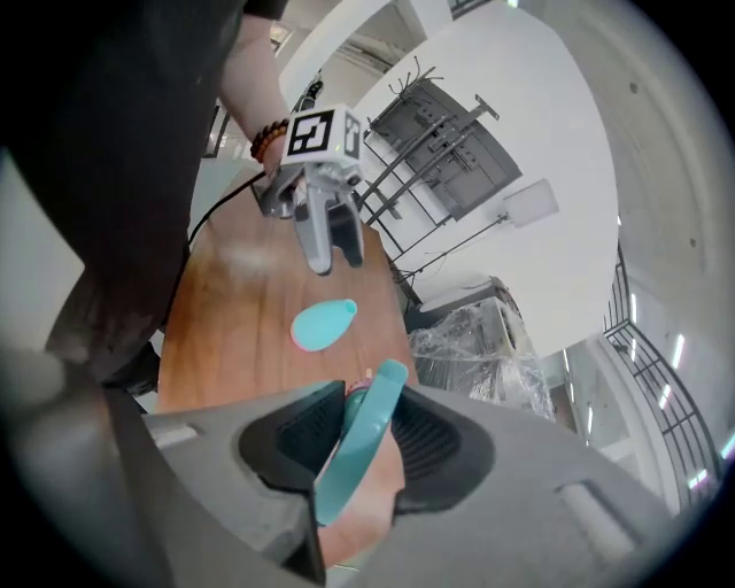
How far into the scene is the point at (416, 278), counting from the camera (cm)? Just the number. 182.7
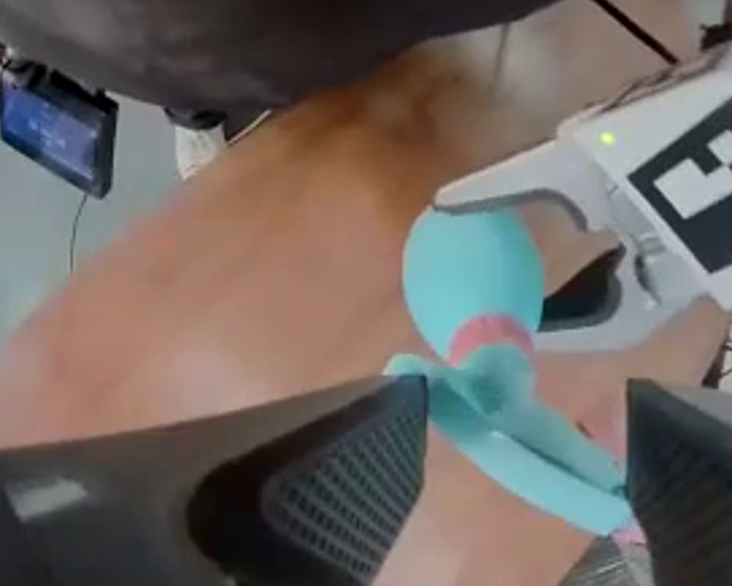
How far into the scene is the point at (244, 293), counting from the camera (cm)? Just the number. 29.9
